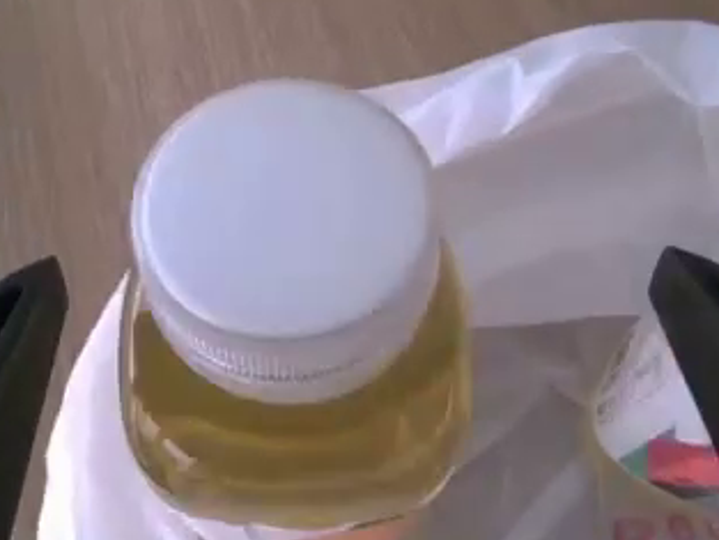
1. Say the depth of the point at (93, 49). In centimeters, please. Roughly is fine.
That's 30 cm.
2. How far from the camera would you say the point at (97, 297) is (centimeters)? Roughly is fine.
Close to 25 cm.
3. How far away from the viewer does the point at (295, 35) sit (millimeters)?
About 313 mm from the camera.
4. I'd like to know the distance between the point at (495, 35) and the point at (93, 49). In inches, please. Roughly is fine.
I'd say 7 in.
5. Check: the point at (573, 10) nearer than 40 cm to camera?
yes
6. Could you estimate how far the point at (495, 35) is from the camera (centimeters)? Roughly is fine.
Approximately 32 cm.
